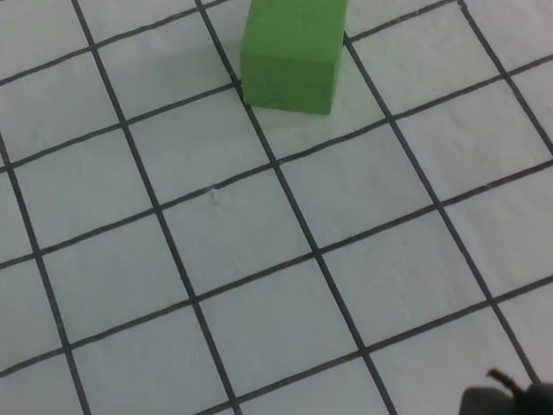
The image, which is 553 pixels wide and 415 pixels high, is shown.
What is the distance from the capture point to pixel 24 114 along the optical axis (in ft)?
1.08

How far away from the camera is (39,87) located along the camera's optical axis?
0.33 m

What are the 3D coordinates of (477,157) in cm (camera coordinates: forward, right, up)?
(32.2, 7.6, 1.9)

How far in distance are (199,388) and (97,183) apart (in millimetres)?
91

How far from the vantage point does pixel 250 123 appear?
327 millimetres

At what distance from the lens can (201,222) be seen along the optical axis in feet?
1.01

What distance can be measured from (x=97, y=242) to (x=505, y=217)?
0.15 meters

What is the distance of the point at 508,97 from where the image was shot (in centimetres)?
33.5

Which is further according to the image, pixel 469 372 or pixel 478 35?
pixel 478 35

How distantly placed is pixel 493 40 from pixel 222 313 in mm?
160

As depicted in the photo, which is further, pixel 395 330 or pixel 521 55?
pixel 521 55

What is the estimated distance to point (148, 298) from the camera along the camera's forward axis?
29.6cm

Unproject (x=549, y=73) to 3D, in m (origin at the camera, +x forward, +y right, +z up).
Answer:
(0.341, 0.108, 0.053)

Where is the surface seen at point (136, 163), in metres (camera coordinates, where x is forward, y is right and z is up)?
(0.319, -0.055, 0.017)

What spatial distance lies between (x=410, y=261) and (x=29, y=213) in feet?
0.48

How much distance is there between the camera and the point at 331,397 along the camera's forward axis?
0.28m

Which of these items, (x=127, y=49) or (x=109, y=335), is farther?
(x=127, y=49)

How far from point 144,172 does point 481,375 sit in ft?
0.48

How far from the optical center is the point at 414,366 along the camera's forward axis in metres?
0.29

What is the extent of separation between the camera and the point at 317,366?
11.28 inches

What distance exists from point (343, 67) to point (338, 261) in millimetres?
84
